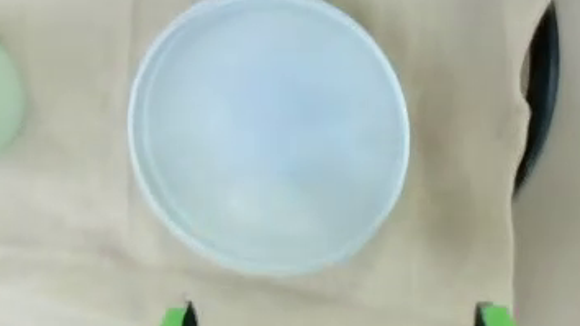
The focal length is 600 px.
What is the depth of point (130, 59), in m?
0.279
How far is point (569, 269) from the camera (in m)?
0.281
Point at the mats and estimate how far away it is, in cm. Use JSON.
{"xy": [541, 108], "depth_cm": 23.3}
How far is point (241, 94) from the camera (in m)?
0.258
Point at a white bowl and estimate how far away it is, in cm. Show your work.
Location: (271, 130)
Edges: (128, 131), (408, 131)
Apparent size = 408 - 128 = 280 px
Real size ≈ 12.3 cm
Distance from the camera = focal length × real size / apparent size = 600 × 12.3 / 280 = 26.4 cm
